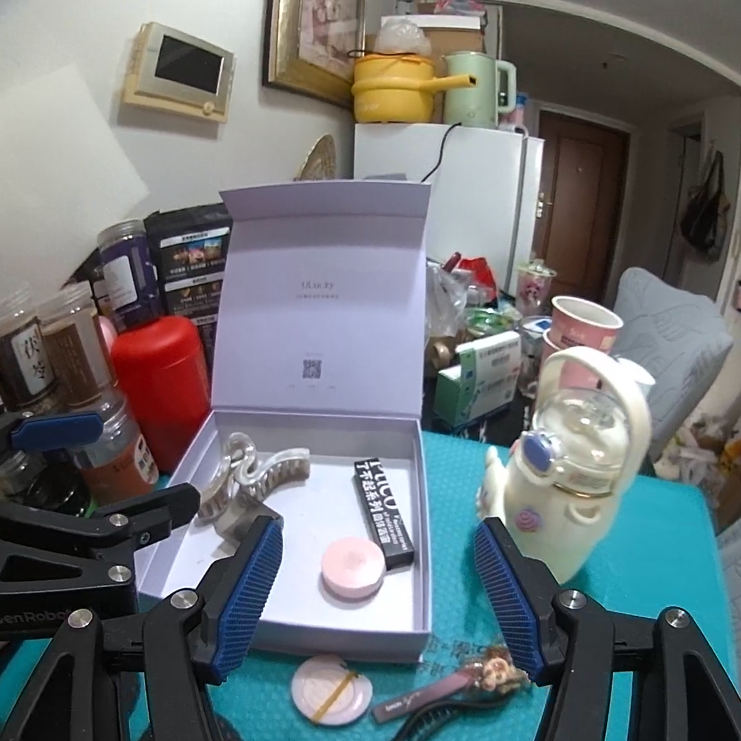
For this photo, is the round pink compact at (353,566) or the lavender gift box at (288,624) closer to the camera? the lavender gift box
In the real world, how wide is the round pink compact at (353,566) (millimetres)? 50 millimetres
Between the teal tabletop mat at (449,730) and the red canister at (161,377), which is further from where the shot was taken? the red canister
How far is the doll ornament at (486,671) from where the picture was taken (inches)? 7.8 inches
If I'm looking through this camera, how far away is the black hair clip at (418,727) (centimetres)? 18.5 centimetres
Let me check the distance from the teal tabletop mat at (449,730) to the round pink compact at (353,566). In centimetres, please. 14.6 centimetres
